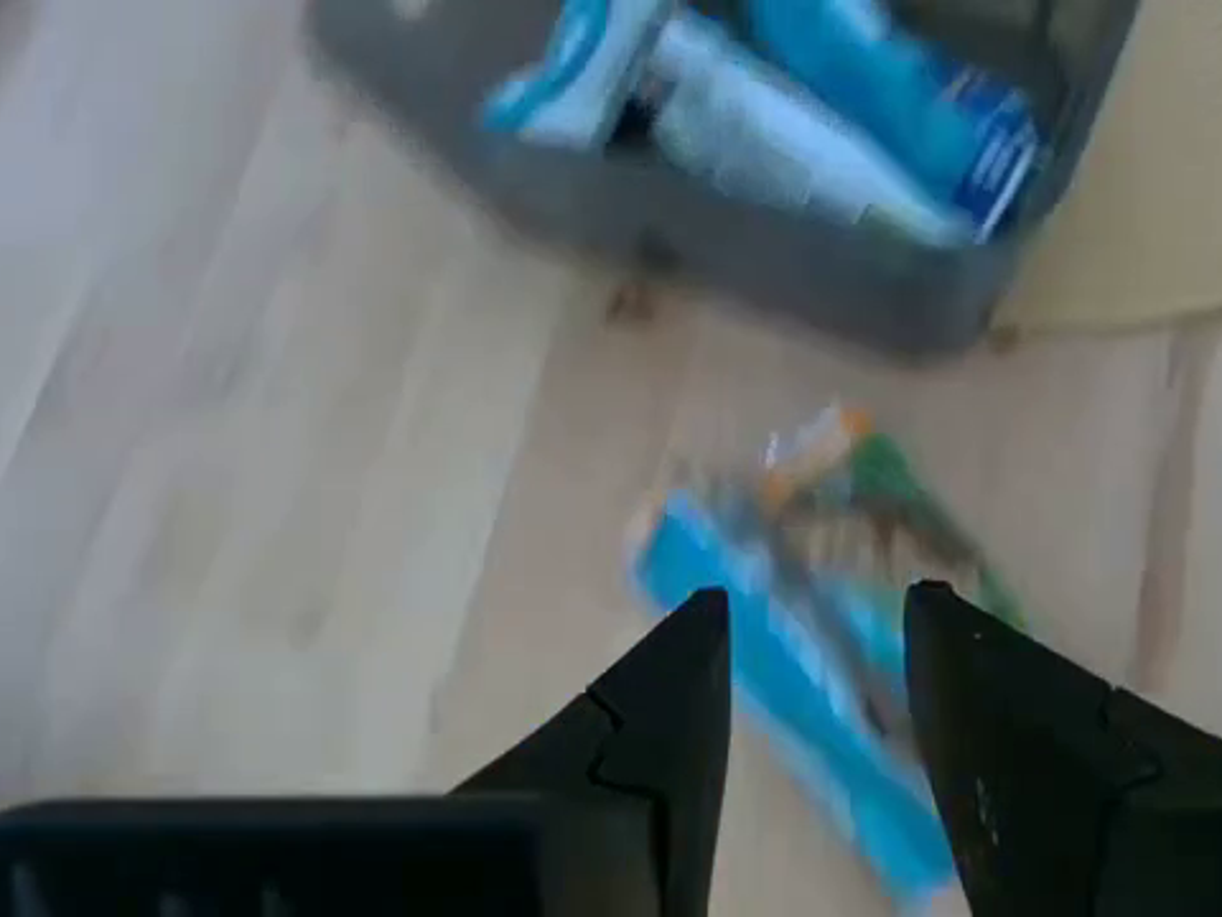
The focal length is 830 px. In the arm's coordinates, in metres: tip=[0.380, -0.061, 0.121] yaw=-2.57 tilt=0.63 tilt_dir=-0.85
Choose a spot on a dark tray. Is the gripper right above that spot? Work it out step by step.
Dark tray: pixel (754, 154)
Spot straight below the gripper: (820, 652)
Gap right in the image ≈ -0.016 m
Gap up in the image ≈ 0.147 m
Image right, in the arm's axes = (cos(yaw), sin(yaw)) = (cos(-2.57), sin(-2.57)) = (-0.841, -0.541)
Image up, in the arm's axes = (-sin(yaw), cos(yaw)) = (0.541, -0.841)
Move = gap right × image right + gap up × image up = -0.016 × (-0.841, -0.541) + 0.147 × (0.541, -0.841) = (0.093, -0.115) m
New position = tip + move = (0.380, -0.061) + (0.093, -0.115) = (0.473, -0.176) m
Length of the move = √(0.093² + (-0.115)²) = 0.148 m
Lined up (within 0.02 m)? 0.148 ≥ 0.02, so no
